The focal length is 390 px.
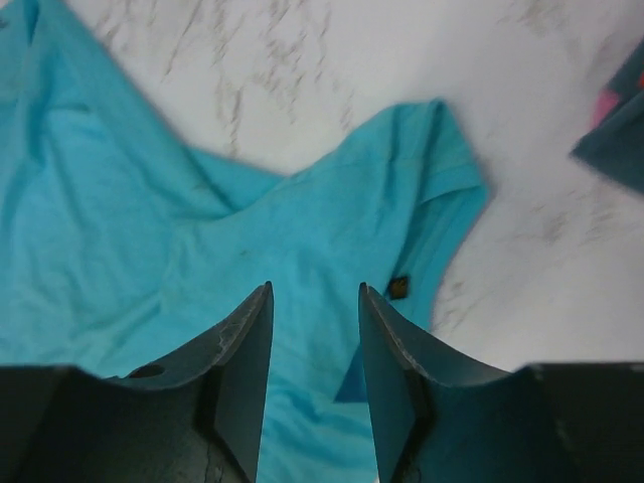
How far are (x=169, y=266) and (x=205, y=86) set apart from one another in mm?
158

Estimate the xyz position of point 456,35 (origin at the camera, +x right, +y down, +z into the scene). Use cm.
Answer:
(10.1, -15.3, 28.8)

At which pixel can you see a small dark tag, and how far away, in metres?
(399, 287), 0.291 metres

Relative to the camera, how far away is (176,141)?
1.104ft

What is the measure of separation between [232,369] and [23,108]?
0.42 m

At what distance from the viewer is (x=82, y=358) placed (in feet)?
1.22

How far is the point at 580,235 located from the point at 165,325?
13.20 inches

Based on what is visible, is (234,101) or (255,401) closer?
(255,401)

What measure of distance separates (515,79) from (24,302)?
47.9 cm

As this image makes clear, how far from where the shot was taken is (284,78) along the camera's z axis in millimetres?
320

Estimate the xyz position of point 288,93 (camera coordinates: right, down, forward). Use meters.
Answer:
(-0.026, -0.122, 0.320)

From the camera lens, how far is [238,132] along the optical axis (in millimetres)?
331

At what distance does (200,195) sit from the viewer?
32.8cm

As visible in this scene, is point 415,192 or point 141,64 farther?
point 141,64

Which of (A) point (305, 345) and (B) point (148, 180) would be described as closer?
(A) point (305, 345)

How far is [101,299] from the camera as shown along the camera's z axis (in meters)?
0.36

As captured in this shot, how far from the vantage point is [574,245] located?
0.27 metres

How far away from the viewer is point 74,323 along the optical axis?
1.215 ft
